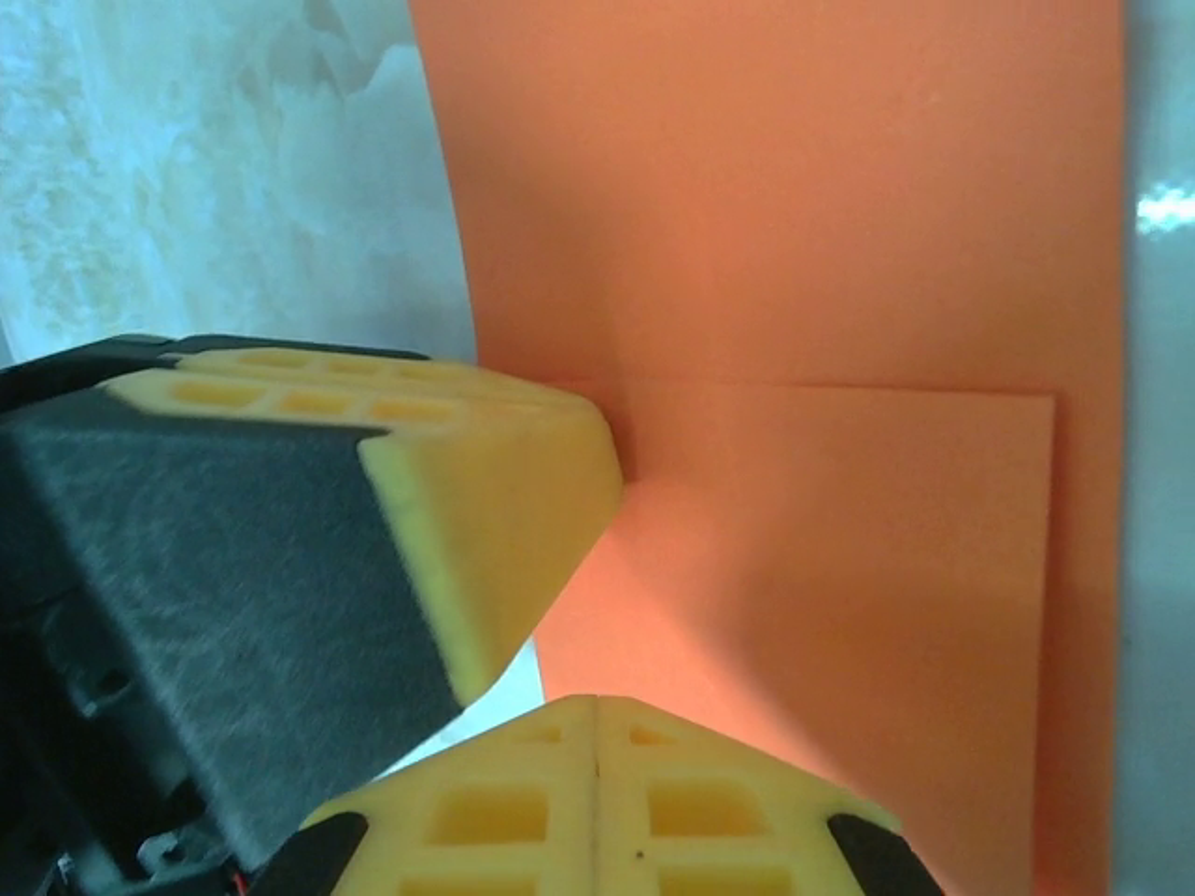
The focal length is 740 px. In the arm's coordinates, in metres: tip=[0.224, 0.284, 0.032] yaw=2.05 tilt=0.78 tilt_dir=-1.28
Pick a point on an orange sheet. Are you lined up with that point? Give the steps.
Orange sheet: pixel (712, 191)
Going straight down, the gripper lands at: (714, 656)
Gap right in the picture ≈ -0.002 m
Gap up in the picture ≈ 0.065 m
Picture right, in the arm's axes = (cos(yaw), sin(yaw)) = (cos(2.05), sin(2.05)) = (-0.461, 0.887)
Picture up, in the arm's axes = (-sin(yaw), cos(yaw)) = (-0.887, -0.461)
Move = gap right × picture right + gap up × picture up = -0.002 × (-0.461, 0.887) + 0.065 × (-0.887, -0.461) = (-0.057, -0.032) m
New position = tip + move = (0.224, 0.284) + (-0.057, -0.032) = (0.167, 0.252) m
Distance to move = √((-0.057)² + (-0.032)²) = 0.065 m
Lined up (within 0.02 m)? 0.065 ≥ 0.02, so no
